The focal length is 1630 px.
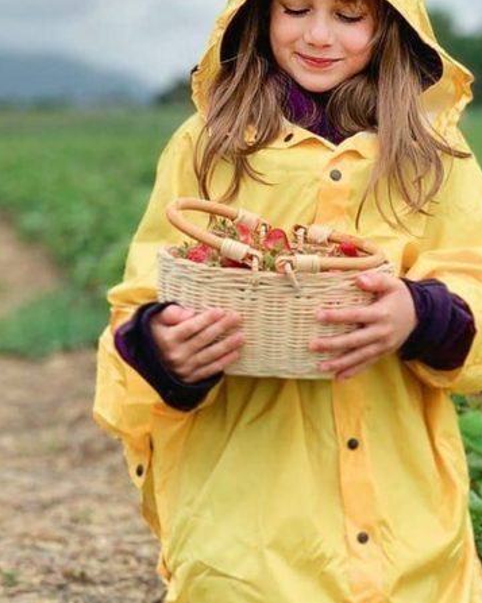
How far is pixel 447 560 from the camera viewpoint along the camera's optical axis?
2.41m

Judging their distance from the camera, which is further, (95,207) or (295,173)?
(95,207)

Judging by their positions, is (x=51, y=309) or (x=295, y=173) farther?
(x=51, y=309)

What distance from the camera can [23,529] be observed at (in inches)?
217

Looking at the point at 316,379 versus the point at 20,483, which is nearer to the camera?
the point at 316,379

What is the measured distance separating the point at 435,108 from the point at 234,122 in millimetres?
323

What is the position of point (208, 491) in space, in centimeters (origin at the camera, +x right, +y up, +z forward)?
(-5, -28, 239)

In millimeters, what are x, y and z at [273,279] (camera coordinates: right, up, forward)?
(44, 29, 2200)

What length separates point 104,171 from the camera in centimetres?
2184

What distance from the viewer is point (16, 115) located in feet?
252

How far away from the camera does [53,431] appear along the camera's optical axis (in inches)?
290

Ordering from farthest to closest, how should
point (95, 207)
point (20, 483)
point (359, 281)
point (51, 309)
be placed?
point (95, 207), point (51, 309), point (20, 483), point (359, 281)

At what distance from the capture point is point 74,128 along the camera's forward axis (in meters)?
55.3

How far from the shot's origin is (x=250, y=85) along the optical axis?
2.53 metres

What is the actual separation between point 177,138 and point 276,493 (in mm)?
610

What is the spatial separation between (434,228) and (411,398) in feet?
0.86

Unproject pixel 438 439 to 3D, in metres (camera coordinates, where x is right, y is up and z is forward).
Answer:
(0.30, -0.21, 2.47)

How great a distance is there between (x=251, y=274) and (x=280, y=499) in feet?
1.16

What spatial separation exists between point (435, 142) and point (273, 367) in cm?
48

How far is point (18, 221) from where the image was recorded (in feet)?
61.7

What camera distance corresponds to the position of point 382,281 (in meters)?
2.23

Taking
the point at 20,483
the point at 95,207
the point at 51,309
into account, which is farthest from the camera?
the point at 95,207

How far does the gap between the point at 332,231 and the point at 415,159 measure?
208 millimetres
